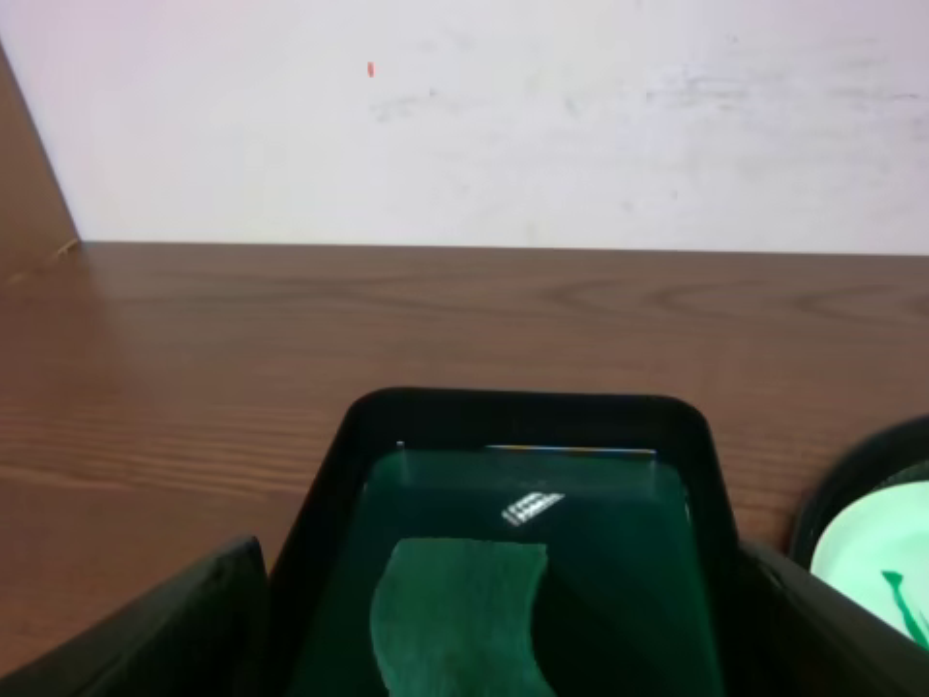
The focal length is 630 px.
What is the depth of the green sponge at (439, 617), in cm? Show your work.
Actual span ≈ 6.9 cm
Edge pixels: (372, 617), (531, 617)
Apparent span = 531 − 372 = 159 px
Depth = focal length × actual span ÷ apparent span = 630 × 6.9 ÷ 159 = 27.3 cm
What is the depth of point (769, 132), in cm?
52.0
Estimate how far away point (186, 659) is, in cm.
7.3
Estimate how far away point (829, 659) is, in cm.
6.8
